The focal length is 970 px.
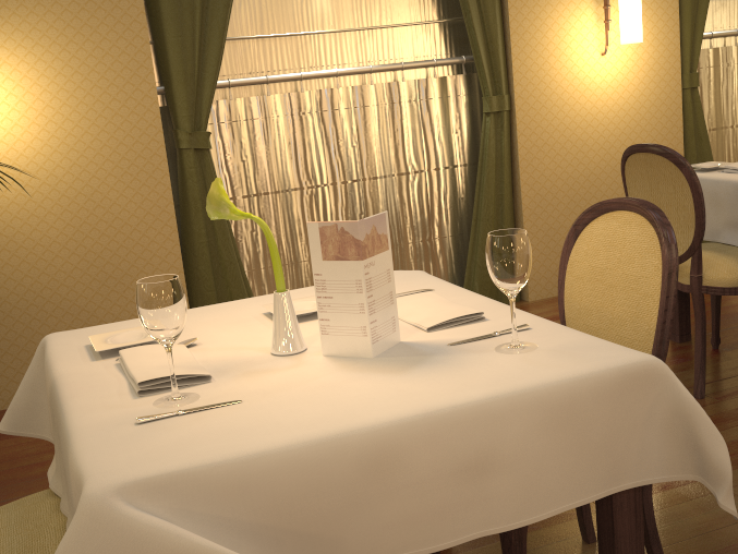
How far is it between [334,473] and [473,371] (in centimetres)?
36

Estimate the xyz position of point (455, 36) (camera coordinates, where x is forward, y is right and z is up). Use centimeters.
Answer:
(516, 46, 128)

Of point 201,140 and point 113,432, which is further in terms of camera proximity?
point 201,140

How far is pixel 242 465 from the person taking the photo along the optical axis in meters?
1.47

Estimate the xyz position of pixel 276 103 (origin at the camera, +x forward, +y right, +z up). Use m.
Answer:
(4.81, -0.46, 0.86)

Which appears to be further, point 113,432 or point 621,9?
point 621,9

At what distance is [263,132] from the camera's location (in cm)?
481

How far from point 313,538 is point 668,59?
455cm

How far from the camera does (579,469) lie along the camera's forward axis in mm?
1706

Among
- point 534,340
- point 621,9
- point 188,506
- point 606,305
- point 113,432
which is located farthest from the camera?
point 621,9

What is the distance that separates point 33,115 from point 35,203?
383 millimetres

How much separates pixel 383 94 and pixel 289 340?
10.6ft

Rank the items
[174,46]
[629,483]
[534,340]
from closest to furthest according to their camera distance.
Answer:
[629,483], [534,340], [174,46]

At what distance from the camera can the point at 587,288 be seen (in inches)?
93.6

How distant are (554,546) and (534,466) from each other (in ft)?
3.49

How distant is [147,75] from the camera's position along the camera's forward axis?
4.39 meters

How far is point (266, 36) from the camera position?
4.73m

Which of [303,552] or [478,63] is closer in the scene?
[303,552]

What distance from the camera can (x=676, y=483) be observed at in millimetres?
2909

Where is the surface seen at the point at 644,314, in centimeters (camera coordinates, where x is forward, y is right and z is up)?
(217, 62, -9)

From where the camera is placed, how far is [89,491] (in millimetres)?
1405

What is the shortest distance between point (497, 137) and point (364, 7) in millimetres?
967

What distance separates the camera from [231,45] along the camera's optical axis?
4.73 meters
